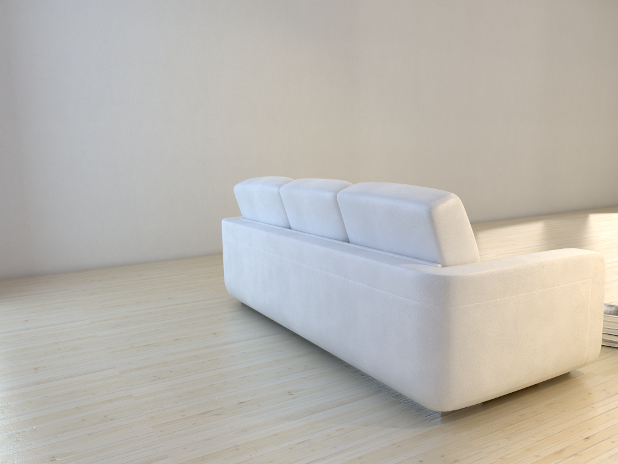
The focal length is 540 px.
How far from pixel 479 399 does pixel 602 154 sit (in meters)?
7.96

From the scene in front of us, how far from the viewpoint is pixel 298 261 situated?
265cm

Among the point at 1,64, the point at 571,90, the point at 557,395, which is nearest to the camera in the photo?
the point at 557,395

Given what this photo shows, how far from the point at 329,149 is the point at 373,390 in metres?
4.06

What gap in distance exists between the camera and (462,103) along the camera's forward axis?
691cm

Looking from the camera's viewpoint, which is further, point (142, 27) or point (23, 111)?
point (142, 27)

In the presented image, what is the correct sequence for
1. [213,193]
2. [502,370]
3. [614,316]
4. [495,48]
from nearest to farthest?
[502,370]
[614,316]
[213,193]
[495,48]

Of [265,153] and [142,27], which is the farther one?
[265,153]

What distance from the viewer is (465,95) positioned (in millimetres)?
6924

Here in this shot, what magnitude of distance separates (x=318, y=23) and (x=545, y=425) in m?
4.85

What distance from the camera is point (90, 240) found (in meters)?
4.82

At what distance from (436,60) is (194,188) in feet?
11.3

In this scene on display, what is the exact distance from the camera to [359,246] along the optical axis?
2.38m

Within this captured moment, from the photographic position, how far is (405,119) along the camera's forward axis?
255 inches

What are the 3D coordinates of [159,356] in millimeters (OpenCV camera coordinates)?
(-754, 624, 2693)

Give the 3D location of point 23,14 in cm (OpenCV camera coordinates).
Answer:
(-233, -177, 436)

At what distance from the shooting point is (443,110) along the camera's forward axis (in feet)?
22.2

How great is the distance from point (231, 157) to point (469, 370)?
3962mm

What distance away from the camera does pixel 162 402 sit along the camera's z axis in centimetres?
218

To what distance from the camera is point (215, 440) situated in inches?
74.1

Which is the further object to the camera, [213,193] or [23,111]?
[213,193]

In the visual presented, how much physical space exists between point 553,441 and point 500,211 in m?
6.06

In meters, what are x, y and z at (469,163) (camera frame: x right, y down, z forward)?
(2.13, -0.91, 7.10)
